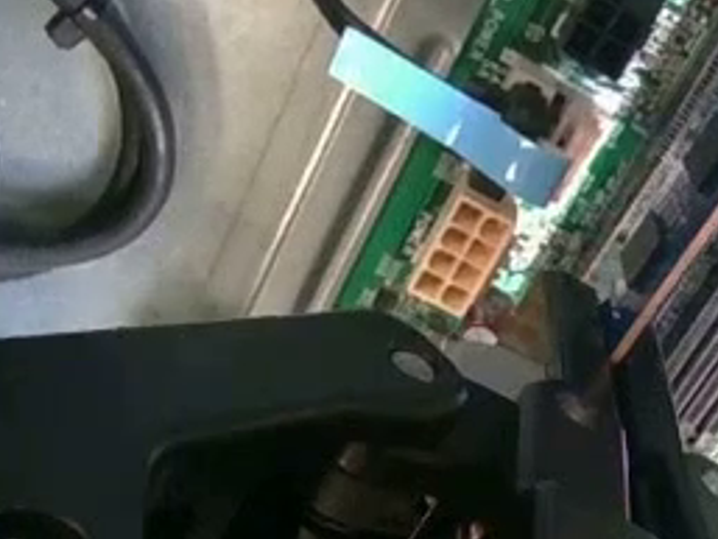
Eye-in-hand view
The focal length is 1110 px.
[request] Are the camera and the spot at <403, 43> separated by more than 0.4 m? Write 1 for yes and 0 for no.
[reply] 0
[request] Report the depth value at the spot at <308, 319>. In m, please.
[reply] 0.112 m
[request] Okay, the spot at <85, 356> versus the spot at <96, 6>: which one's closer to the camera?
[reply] the spot at <85, 356>
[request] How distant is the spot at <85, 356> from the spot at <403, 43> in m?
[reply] 0.100 m
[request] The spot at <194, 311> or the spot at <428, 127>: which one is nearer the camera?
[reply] the spot at <428, 127>
